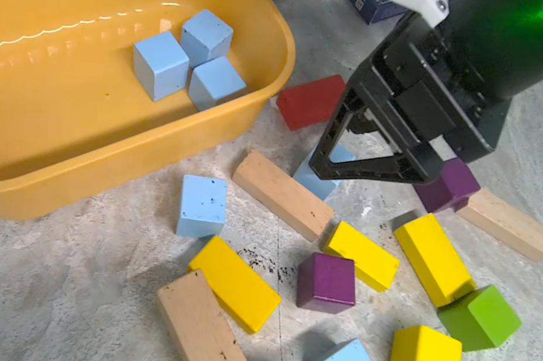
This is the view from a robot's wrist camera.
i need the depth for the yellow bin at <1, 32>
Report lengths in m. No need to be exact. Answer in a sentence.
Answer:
Looking through the camera, the yellow bin at <1, 32> is about 0.29 m away.
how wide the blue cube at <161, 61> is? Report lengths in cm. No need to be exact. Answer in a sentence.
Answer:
Width-wise, the blue cube at <161, 61> comes in at 4 cm.
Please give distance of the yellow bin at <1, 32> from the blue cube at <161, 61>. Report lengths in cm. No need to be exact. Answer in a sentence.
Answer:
The 3D distance between the yellow bin at <1, 32> and the blue cube at <161, 61> comes to 12 cm.
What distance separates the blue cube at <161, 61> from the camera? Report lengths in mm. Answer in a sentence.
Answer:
The blue cube at <161, 61> appears at a camera distance of 285 mm.
